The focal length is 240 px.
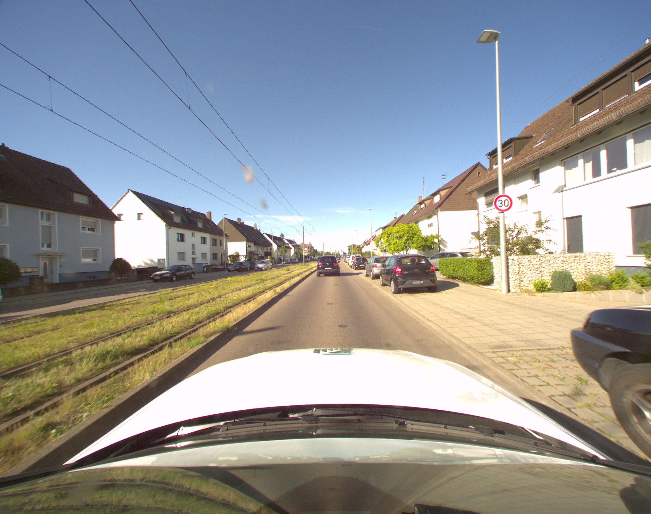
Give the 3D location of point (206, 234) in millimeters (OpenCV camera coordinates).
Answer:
(-22144, -3842, 43805)

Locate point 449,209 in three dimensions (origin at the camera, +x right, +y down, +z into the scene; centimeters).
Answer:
(1324, -500, 2705)

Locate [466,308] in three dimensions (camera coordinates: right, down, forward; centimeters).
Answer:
(356, 137, 638)

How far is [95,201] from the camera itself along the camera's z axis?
2491 centimetres

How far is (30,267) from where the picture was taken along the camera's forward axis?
18309mm

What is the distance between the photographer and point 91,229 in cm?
2382

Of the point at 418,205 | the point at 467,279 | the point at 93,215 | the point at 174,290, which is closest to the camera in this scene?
the point at 467,279

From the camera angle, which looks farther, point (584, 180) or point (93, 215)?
point (93, 215)

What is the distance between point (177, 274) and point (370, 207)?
1064 inches

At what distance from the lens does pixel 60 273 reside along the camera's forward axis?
20.3 meters

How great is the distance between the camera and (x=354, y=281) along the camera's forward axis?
48.0ft

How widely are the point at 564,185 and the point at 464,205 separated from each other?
14789 mm

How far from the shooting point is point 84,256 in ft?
74.3

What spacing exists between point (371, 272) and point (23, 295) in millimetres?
19635

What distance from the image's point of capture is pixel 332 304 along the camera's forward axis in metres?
7.78

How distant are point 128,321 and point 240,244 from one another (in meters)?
59.5

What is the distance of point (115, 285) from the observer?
56.7ft

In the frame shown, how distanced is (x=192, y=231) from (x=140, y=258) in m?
8.30

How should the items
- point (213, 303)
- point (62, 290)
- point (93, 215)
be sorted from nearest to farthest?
point (213, 303) < point (62, 290) < point (93, 215)

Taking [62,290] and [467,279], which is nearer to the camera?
[467,279]

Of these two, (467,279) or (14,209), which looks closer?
(467,279)

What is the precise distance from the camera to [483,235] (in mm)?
12278

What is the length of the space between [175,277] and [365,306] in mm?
19272
